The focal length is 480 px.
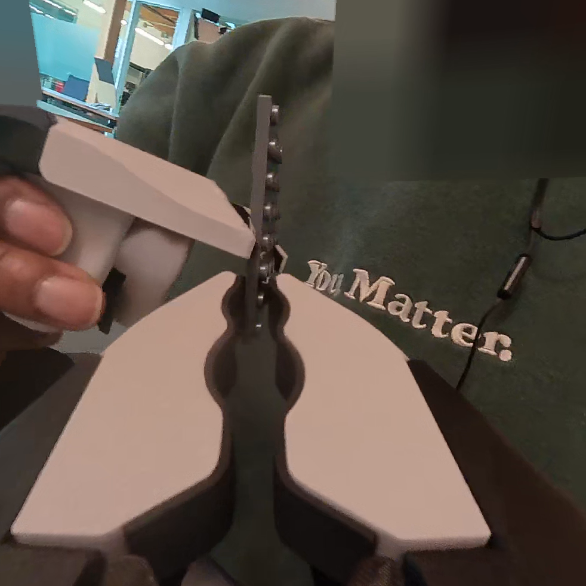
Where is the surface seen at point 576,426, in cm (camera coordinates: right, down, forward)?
(11.9, 5.8, 21.0)

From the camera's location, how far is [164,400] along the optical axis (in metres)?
0.08

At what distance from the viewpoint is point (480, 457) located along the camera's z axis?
7.6 cm

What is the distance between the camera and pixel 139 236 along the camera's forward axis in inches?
6.55

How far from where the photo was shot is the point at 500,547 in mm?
63

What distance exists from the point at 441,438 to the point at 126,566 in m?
0.05

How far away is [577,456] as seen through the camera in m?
0.21

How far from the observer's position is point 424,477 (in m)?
0.07

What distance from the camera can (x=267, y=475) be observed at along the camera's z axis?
0.819 feet

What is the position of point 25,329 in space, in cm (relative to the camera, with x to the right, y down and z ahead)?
(-9.9, 1.4, 16.9)

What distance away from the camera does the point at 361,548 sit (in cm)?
6.4

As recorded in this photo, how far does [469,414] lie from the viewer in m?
0.09

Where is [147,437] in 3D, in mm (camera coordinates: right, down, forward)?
(-24, 24, 74)
